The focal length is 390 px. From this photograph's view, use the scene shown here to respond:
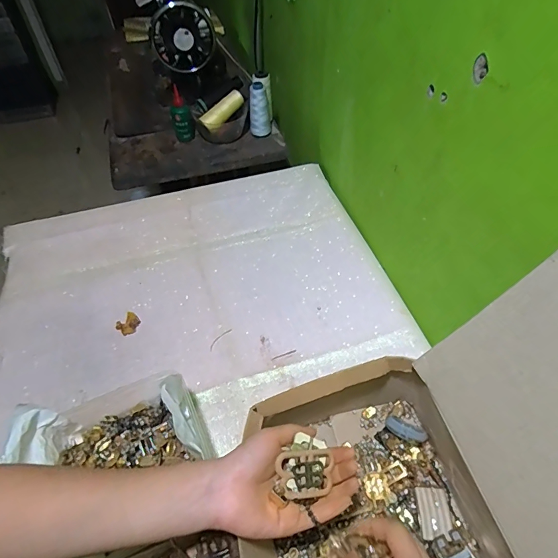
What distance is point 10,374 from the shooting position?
1.817 ft

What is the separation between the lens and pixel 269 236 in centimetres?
71.0

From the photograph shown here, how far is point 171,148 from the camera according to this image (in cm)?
88.7

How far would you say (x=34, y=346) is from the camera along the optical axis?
57.7 centimetres

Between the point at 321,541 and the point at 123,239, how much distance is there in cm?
55.4

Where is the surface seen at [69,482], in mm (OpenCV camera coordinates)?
(-158, 153, 297)

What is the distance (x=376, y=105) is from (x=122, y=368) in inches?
20.27

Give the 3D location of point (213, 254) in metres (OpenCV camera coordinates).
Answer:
(-0.115, -0.043, 0.689)

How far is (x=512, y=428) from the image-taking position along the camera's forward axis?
331mm

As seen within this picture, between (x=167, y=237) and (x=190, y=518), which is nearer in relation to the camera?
(x=190, y=518)

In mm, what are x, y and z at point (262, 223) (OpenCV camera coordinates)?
(-30, -102, 720)

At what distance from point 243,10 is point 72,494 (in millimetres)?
1206

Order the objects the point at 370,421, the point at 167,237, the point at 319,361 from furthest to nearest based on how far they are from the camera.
1. the point at 167,237
2. the point at 319,361
3. the point at 370,421

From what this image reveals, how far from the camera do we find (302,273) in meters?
0.651

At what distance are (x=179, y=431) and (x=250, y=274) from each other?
305mm

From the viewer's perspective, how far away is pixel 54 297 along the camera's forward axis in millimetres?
637

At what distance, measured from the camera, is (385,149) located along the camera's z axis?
55.8cm

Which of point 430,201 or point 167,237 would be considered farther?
point 167,237

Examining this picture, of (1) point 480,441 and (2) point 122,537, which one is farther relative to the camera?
(1) point 480,441

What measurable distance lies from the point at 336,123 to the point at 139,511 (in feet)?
2.115

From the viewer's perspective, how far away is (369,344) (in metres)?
0.559

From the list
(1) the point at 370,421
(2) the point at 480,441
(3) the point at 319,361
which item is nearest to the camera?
(2) the point at 480,441

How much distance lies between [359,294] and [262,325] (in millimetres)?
157
